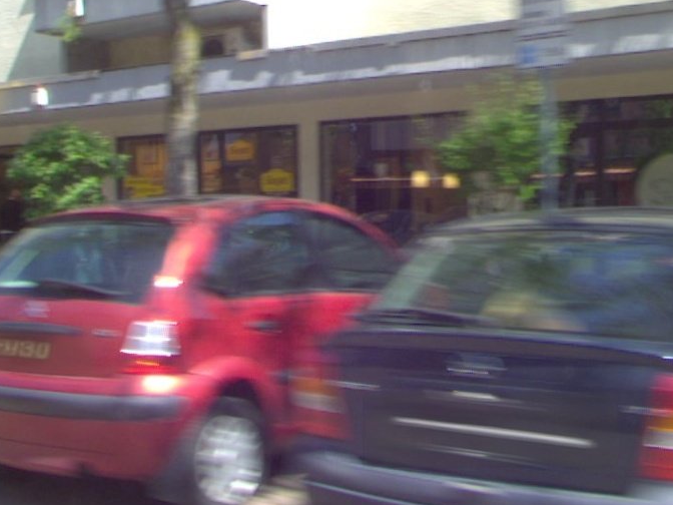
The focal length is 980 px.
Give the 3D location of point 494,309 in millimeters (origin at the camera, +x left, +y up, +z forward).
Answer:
(-605, -203, 3751)

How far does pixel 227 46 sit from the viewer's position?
14633mm

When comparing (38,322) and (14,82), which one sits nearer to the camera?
(38,322)

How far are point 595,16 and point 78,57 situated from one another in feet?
28.1

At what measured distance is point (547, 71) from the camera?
286 inches

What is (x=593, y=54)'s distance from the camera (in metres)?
10.4

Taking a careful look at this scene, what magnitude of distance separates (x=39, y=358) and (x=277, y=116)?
35.3 feet

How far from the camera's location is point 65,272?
4.73 meters

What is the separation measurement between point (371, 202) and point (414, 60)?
28.0 ft

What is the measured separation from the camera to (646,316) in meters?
3.41

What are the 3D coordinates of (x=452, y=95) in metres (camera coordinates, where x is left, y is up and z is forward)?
(-1.62, 2.10, 13.56)

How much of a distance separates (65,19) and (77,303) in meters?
11.6

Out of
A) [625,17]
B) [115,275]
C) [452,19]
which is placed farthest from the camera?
[452,19]

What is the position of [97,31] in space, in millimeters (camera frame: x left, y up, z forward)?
(3849, 3434, 15815)

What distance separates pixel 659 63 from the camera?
439 inches

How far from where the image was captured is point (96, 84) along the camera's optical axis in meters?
14.3

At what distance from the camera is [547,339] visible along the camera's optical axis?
295 centimetres

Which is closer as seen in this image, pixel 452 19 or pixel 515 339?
pixel 515 339

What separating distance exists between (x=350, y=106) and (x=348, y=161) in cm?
581

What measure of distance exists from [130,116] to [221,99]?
305 cm

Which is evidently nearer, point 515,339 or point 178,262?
point 515,339

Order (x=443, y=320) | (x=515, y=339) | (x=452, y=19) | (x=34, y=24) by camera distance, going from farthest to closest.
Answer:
(x=34, y=24) > (x=452, y=19) > (x=515, y=339) > (x=443, y=320)

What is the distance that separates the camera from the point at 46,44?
17842 millimetres
